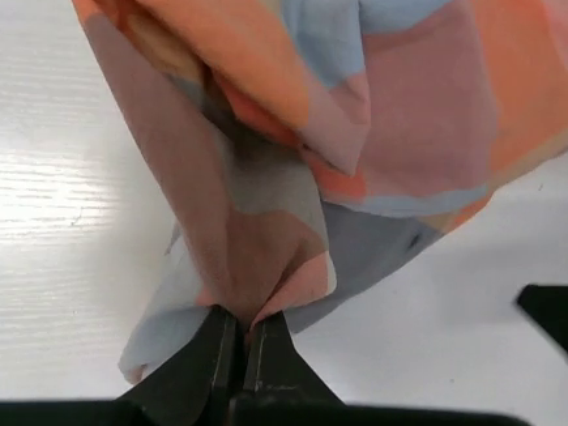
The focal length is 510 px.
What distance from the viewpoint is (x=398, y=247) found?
34.9cm

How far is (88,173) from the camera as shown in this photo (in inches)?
11.70

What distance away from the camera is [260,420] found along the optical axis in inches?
1.26

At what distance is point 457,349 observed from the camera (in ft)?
1.24

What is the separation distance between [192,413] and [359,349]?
0.29m

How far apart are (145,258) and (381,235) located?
0.500ft

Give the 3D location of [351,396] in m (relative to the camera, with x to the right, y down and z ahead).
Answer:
(0.048, 0.129, 0.351)

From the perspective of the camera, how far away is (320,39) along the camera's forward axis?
0.883 ft

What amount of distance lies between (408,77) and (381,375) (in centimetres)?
19.9

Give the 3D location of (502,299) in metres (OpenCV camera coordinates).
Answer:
(0.164, 0.066, 0.387)

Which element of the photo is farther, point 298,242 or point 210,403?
point 298,242

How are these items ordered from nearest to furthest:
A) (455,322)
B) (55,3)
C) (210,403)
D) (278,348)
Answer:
1. (210,403)
2. (278,348)
3. (55,3)
4. (455,322)

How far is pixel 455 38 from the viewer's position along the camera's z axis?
330 millimetres

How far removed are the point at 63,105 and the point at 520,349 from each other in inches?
14.42

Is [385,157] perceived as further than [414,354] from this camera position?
No

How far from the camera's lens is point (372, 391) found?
0.35m

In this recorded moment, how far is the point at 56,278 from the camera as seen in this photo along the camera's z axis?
0.963 feet
